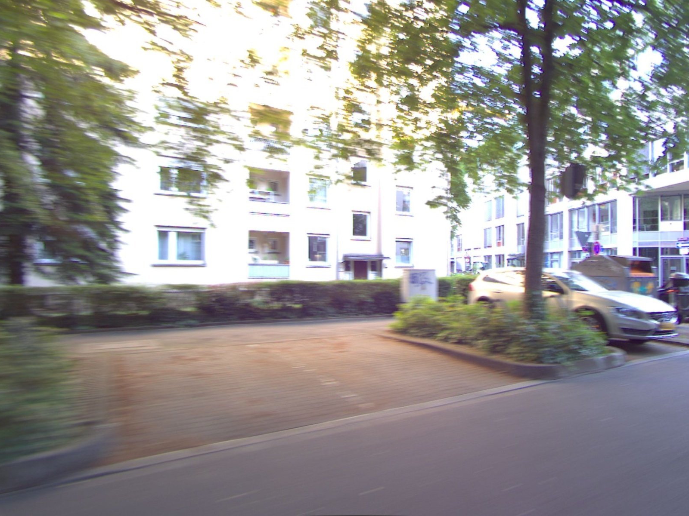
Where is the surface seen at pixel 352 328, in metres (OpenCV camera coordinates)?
(0.18, 1.54, 9.66)

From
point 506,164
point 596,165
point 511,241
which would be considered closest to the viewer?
point 596,165

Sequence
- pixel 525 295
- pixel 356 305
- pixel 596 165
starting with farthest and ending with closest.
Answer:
pixel 356 305
pixel 596 165
pixel 525 295

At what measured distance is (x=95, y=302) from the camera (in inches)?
382

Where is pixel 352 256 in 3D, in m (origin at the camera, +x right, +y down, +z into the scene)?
(0.44, -0.09, 22.09)

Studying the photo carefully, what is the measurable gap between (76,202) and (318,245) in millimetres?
11604

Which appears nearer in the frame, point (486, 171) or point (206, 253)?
point (486, 171)

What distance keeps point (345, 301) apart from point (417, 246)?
1223cm

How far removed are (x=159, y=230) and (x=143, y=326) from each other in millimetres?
9383

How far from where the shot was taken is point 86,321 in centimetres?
934

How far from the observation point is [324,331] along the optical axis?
30.9ft

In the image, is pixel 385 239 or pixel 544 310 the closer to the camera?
pixel 544 310

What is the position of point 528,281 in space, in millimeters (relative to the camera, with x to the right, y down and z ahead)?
(3126, 388, 7074)

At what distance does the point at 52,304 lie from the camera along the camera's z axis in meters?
9.23

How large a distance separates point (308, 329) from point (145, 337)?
3.28m

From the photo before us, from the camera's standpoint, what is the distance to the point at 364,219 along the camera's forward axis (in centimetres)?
2429

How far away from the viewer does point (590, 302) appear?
794cm

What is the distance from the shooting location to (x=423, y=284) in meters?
13.0

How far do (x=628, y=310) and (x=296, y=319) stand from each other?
733 cm

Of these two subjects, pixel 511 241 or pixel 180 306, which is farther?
pixel 511 241

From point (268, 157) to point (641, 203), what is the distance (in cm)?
3525

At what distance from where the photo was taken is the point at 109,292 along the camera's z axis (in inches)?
388

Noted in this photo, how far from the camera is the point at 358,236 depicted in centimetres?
2224
